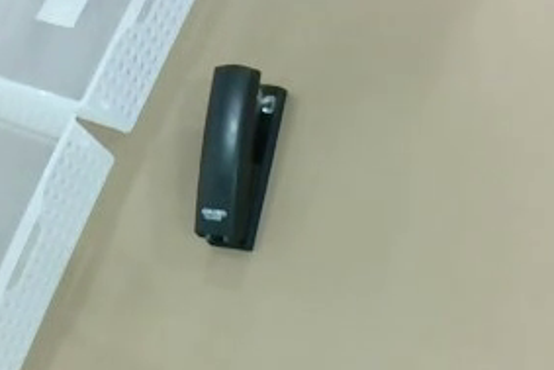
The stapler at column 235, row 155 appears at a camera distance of 17.6 inches.
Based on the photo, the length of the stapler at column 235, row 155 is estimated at 4.5 inches.
